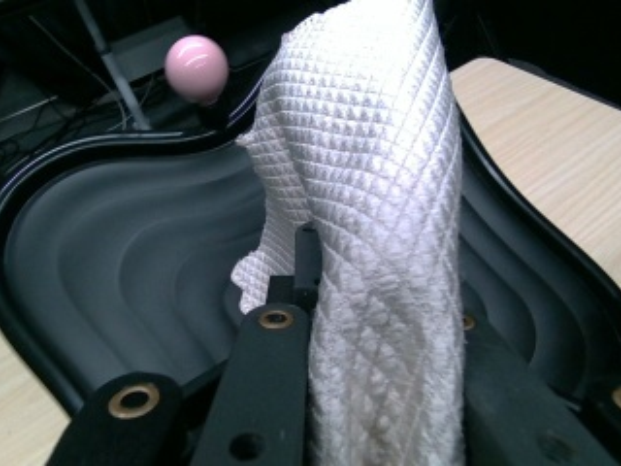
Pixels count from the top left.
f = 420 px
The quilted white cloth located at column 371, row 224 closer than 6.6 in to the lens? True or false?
true
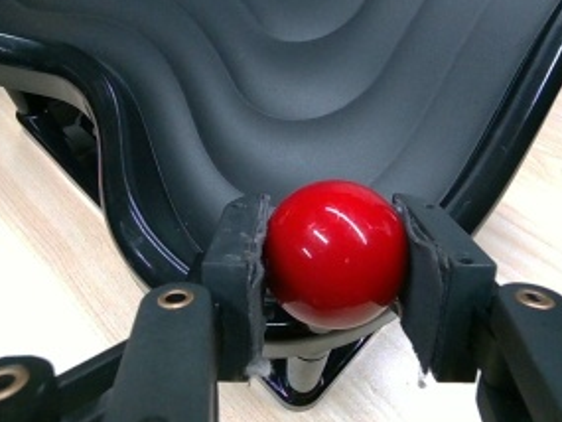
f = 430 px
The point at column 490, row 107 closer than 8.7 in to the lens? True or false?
true
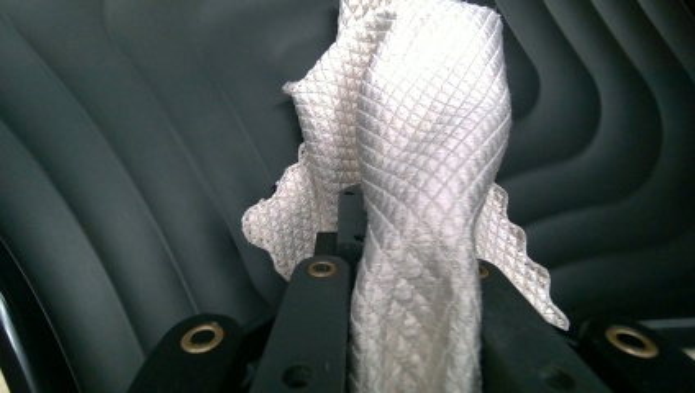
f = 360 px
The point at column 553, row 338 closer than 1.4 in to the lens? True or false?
false
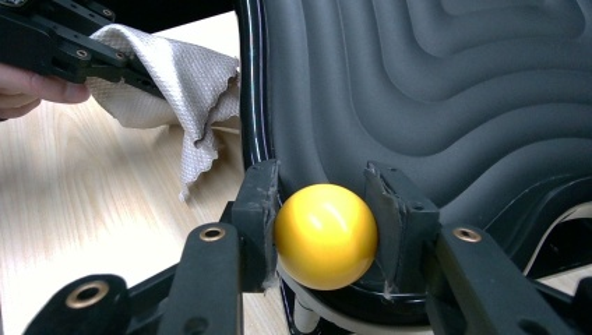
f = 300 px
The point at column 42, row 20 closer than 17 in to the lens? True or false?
true
